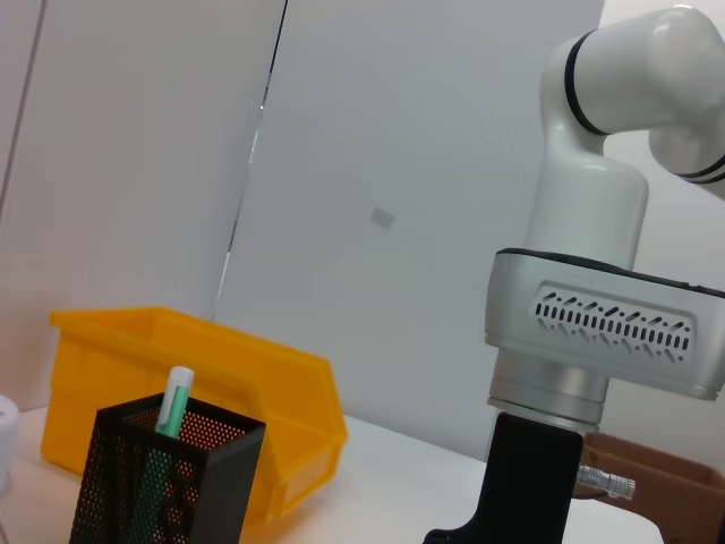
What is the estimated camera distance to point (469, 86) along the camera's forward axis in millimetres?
897

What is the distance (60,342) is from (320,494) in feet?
0.84

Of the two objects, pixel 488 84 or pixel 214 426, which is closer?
pixel 214 426

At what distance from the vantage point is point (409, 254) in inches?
36.09

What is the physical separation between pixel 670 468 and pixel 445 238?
7.360 feet

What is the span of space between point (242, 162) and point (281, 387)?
1.406 feet

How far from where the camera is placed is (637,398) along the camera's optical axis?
9.368ft

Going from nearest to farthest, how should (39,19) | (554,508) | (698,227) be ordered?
(554,508), (39,19), (698,227)

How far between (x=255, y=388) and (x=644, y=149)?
261.8 cm

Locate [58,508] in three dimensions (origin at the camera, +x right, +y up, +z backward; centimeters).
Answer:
(-20.3, -16.0, -47.7)

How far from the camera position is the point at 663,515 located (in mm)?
2446

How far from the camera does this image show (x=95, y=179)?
0.66 m

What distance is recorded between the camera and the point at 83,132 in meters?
0.63

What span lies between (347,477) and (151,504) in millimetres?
342

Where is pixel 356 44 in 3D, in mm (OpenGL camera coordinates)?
(2, 308, -928)

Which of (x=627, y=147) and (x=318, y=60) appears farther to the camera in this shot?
(x=627, y=147)

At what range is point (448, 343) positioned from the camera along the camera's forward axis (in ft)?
2.98

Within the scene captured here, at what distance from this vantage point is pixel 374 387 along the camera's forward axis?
0.93m

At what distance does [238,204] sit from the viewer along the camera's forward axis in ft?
3.15

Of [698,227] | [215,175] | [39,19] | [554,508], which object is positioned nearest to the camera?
[554,508]

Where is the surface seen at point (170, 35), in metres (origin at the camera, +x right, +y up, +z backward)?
(-0.189, 0.246, -0.714)

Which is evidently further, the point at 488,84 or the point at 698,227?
the point at 698,227

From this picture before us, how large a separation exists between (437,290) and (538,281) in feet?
1.77
